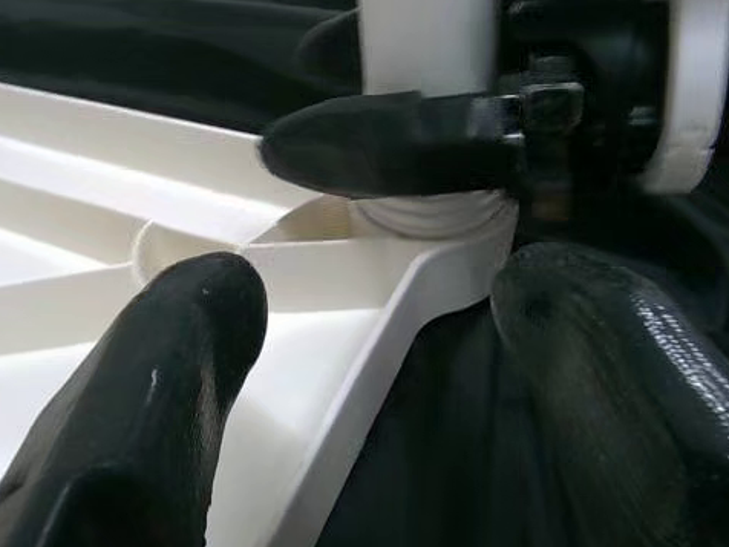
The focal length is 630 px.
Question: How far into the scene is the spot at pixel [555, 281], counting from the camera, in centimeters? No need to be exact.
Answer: 8cm.

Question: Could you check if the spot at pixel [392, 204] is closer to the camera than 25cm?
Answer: Yes.

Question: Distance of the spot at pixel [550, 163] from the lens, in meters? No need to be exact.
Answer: 0.15m.

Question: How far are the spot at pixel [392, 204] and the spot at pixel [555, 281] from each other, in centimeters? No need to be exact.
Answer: 10cm.

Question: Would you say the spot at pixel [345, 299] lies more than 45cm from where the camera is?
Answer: No.

